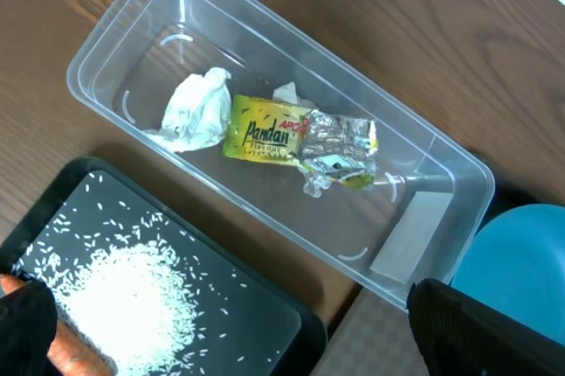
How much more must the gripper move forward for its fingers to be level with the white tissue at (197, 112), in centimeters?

24.2

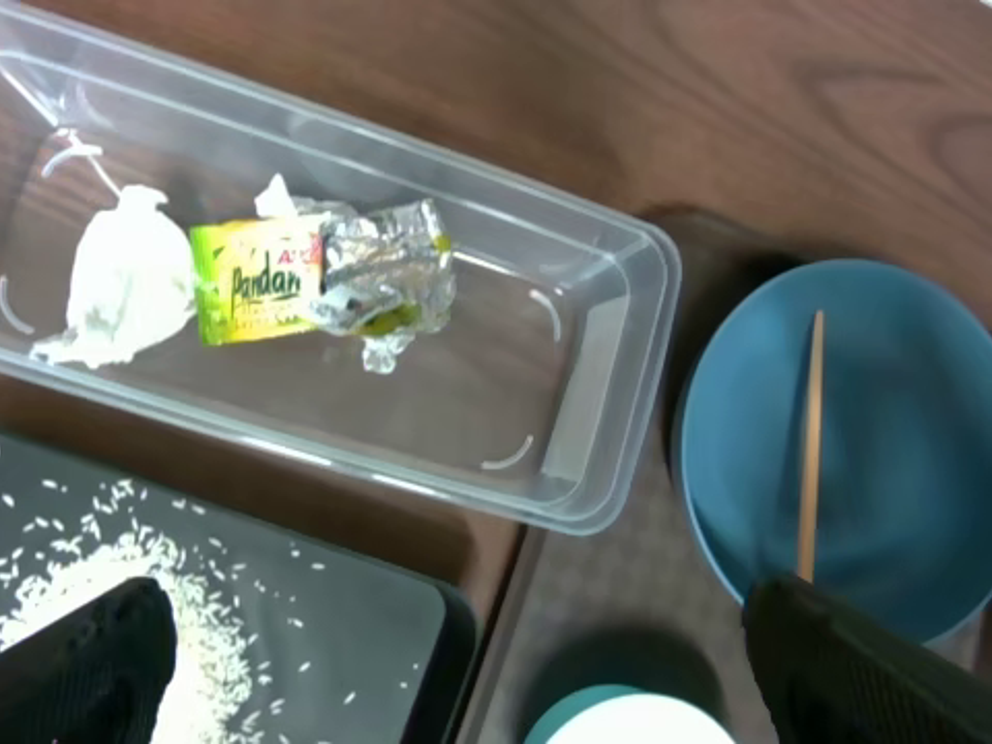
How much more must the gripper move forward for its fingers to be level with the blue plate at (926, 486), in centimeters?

24.6

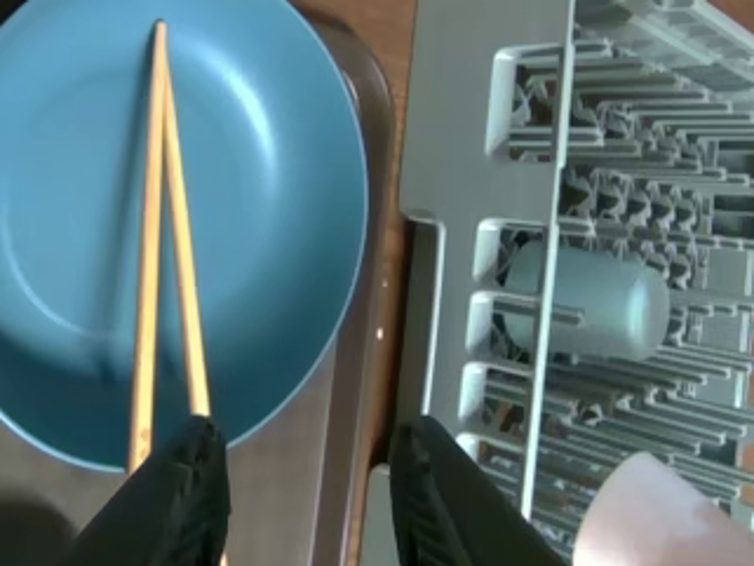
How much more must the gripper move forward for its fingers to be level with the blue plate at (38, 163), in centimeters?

20.5

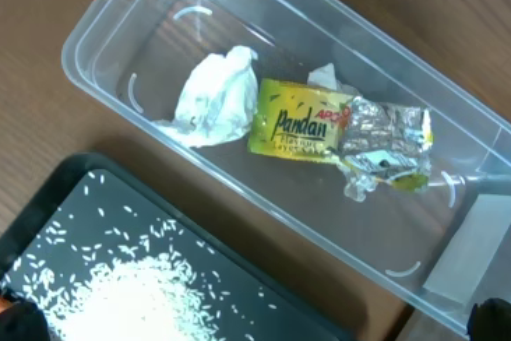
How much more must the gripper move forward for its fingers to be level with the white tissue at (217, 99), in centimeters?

24.2

